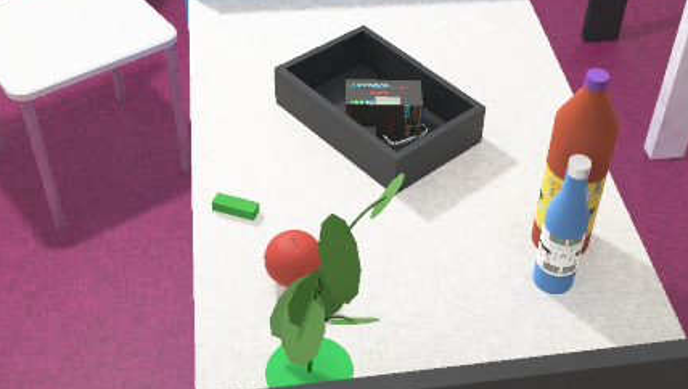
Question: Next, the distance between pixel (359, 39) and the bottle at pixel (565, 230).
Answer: That's roughly 0.60 meters.

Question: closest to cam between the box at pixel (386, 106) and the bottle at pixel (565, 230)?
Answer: I'd say the bottle.

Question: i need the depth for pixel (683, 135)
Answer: The depth is 2.78 meters.

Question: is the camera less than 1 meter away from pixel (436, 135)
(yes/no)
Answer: No

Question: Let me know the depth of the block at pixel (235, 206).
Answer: Around 1.47 meters.

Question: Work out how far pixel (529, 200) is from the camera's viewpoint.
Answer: Somewhere near 1.51 meters.

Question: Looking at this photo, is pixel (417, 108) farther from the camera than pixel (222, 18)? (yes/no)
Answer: No

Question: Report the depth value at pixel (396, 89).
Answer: The camera is 1.58 meters from pixel (396, 89).

